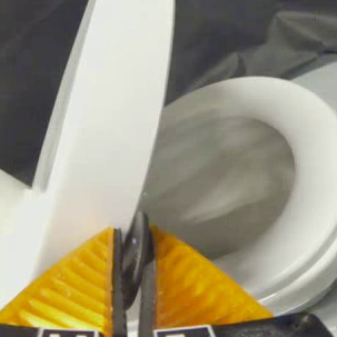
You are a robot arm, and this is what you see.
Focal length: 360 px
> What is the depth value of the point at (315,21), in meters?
That's 0.911 m.
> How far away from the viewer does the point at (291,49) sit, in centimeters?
Its depth is about 99.8 cm.
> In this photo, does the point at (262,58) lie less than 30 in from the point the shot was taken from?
Nope.
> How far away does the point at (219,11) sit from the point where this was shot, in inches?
Estimated at 35.6 in.
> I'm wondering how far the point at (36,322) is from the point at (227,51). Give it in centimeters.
Best guess: 106.0 cm.
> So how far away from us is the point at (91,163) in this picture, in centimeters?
It's 13.2 cm away.
